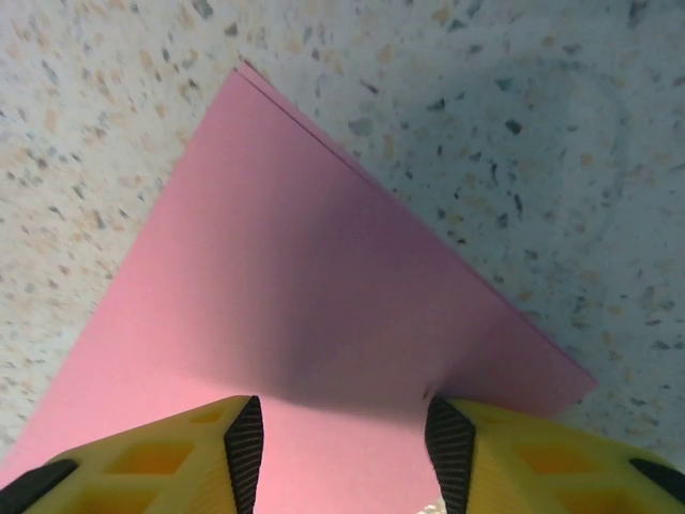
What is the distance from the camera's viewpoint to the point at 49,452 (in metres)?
0.134

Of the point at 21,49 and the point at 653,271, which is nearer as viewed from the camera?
the point at 653,271

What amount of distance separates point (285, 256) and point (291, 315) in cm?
1.4

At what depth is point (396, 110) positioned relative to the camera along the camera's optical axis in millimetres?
78

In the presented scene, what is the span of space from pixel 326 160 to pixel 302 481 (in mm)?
81

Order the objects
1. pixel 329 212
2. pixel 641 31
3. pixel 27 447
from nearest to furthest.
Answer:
1. pixel 641 31
2. pixel 329 212
3. pixel 27 447

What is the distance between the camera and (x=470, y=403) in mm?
84

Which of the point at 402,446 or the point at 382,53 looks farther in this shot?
the point at 402,446

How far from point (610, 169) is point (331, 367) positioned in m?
0.068

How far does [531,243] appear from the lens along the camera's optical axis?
0.077 meters

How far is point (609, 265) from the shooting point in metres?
0.074

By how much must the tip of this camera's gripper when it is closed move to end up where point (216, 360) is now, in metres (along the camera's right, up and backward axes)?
(-0.033, 0.010, -0.012)

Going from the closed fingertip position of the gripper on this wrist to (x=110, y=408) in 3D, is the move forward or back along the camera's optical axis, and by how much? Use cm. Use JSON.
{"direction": "forward", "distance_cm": 2.7}

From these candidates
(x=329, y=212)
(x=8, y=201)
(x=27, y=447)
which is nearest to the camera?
(x=329, y=212)

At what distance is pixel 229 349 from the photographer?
10.3cm

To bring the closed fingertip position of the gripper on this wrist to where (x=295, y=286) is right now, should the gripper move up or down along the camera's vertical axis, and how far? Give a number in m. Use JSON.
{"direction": "up", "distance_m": 0.029}

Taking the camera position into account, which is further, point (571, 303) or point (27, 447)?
point (27, 447)

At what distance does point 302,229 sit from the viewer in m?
0.089

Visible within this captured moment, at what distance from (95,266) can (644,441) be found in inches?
5.13

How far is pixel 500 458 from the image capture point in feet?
0.205

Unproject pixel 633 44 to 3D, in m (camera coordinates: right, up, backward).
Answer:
(0.045, 0.034, -0.065)

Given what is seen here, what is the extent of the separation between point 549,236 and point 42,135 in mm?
118

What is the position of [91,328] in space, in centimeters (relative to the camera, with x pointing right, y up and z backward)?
(-6.9, -1.8, -11.4)

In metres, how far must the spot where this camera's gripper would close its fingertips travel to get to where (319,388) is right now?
0.010

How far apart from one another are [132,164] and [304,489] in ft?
0.299

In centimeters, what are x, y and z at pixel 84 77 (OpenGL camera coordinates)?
(-5.9, 4.2, -9.5)

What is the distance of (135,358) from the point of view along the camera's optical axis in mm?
113
